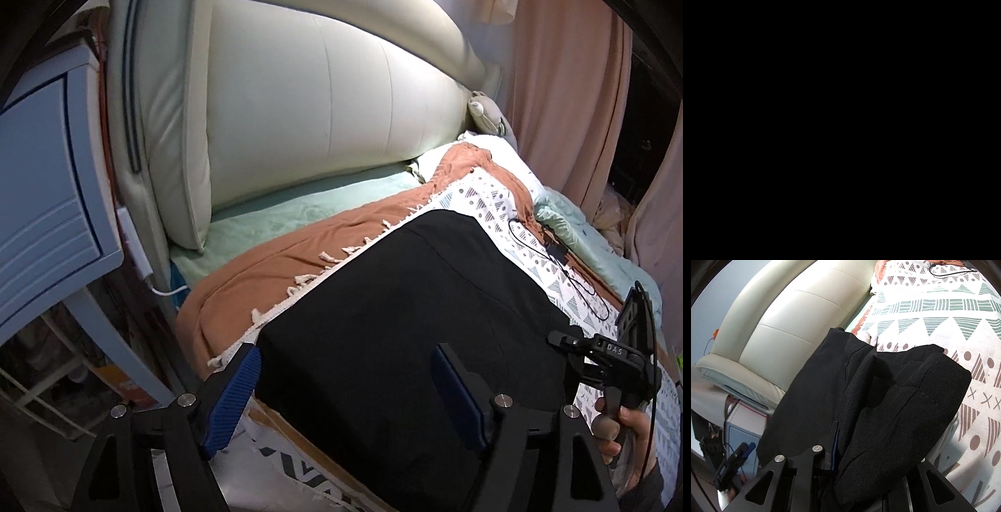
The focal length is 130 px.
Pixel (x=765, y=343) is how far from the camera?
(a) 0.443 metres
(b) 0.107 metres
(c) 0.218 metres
a

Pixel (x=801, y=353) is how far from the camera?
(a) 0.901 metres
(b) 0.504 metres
b

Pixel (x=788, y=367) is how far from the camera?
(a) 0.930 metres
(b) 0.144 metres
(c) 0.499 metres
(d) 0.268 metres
c

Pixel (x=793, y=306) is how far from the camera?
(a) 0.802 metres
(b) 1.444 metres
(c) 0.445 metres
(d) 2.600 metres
c

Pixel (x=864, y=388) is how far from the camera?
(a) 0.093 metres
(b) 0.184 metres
a

